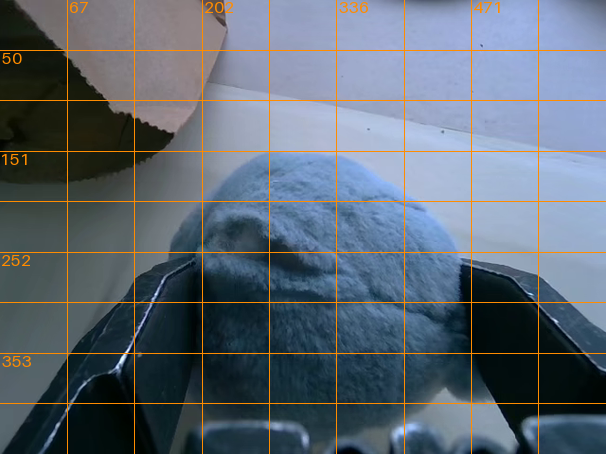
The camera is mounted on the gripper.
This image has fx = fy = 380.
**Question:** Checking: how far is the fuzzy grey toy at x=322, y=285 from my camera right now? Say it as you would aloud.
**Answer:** eight centimetres

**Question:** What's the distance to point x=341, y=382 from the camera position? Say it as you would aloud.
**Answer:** seven centimetres

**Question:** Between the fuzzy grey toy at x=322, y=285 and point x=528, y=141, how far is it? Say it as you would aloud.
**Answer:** thirteen centimetres

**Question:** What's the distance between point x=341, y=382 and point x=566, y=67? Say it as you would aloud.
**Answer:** twenty centimetres

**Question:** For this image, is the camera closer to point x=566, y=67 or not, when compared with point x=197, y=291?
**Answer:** no

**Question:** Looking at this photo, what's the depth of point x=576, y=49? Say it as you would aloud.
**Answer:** nineteen centimetres

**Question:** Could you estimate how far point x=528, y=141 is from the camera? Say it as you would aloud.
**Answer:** sixteen centimetres

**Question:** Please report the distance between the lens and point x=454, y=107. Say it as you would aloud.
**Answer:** seventeen centimetres

